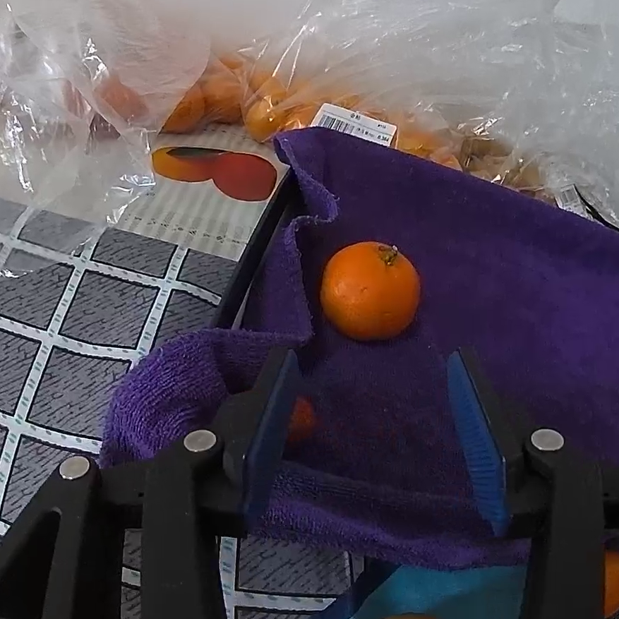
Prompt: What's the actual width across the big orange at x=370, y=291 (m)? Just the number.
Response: 0.041

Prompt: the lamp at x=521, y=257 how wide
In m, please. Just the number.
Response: Not in the image

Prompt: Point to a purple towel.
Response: x=556, y=266

